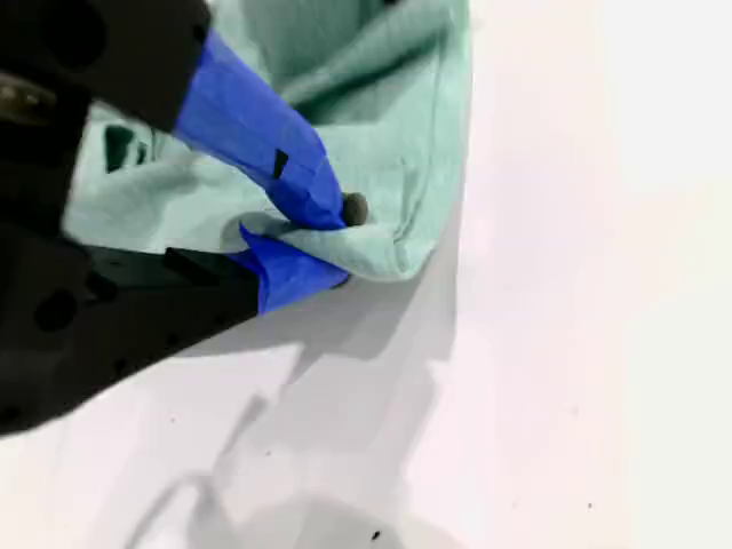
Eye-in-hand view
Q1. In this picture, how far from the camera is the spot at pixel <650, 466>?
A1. 0.130 m.

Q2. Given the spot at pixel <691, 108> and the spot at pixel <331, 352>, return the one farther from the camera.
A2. The spot at pixel <331, 352>.

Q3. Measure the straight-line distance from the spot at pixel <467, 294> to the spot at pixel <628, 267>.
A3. 0.048 m.

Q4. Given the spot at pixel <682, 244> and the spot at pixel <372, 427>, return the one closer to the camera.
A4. The spot at pixel <682, 244>.

